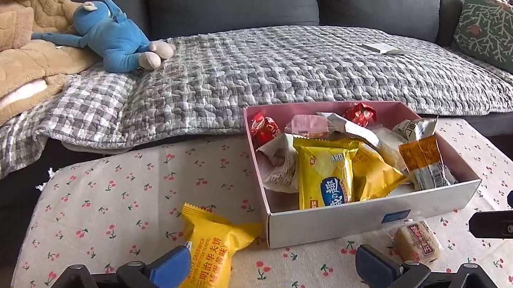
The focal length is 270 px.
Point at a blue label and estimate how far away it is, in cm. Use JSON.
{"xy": [330, 187], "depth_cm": 24.6}
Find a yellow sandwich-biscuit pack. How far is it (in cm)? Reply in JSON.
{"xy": [214, 239], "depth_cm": 19.9}
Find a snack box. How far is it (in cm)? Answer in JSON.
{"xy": [288, 226], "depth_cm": 22.1}
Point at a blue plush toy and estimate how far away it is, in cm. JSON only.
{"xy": [106, 29], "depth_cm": 48.1}
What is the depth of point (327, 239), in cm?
24.6
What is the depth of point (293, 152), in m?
0.27
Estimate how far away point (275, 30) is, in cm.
69.6
